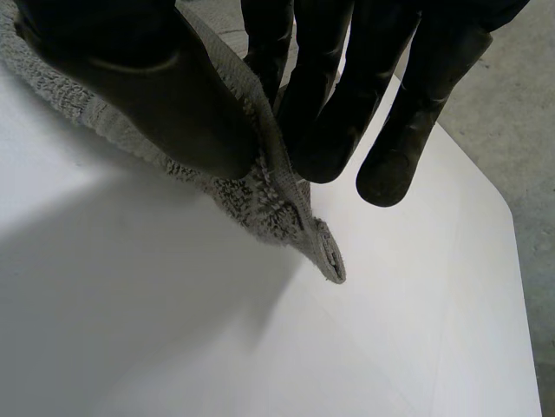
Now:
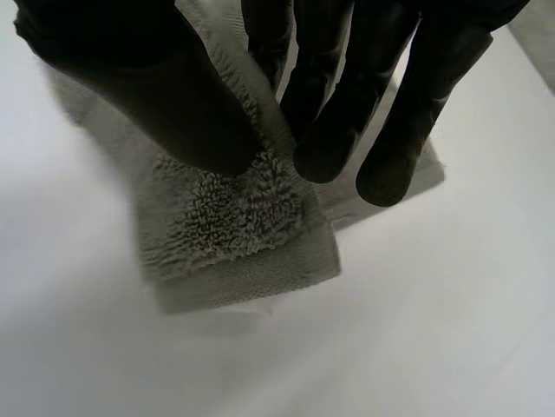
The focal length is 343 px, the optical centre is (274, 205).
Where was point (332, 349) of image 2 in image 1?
[287, 357]
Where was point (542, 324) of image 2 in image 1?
[455, 261]
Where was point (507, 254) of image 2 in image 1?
[410, 204]
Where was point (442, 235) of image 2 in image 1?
[354, 194]
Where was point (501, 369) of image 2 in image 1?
[444, 315]
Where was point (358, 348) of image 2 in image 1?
[316, 344]
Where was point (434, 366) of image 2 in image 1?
[394, 334]
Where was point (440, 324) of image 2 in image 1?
[384, 286]
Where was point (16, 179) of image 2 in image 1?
out of view
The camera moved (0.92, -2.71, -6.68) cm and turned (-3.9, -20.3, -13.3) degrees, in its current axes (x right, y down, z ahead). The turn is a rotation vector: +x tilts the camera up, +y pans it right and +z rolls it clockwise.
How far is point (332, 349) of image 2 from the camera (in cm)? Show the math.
Same point in image 1: (287, 357)
Lens distortion: small
With the camera's turn undone = (287, 357) rotated by (3.9, 20.3, 13.3) degrees = (377, 351)
Disparity in x = 377 - 332 = 45 px
Pixels from centre = 377 - 274 = 103 px
Depth = (focal length * move right - pixels from centre * move ahead) / disparity = (343 * 0.92 - 103 * (-6.68)) / 45 = (315.56 - (-688.04)) / 45 = 1003.6 / 45 = 22.3 cm
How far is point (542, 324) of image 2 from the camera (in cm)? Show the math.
Same point in image 1: (455, 261)
Lens distortion: small
With the camera's turn undone = (455, 261) rotated by (3.9, 20.3, 13.3) degrees = (626, 319)
Disparity in x = 626 - 542 = 84 px
Pixels from centre = 626 - 274 = 352 px
Depth = (focal length * move right - pixels from centre * move ahead) / disparity = (343 * 0.92 - 352 * (-6.68)) / 84 = (315.56 - (-2351.36)) / 84 = 2666.92 / 84 = 31.7 cm
